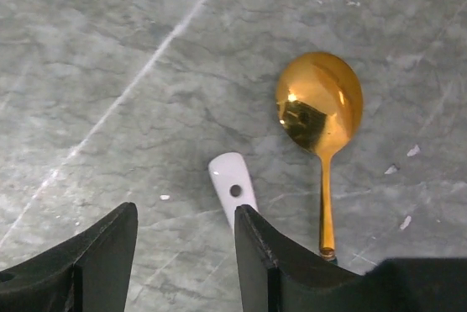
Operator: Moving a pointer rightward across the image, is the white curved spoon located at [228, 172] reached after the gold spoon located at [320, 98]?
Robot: No
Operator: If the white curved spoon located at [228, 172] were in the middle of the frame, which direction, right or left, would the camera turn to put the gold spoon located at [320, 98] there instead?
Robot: Right
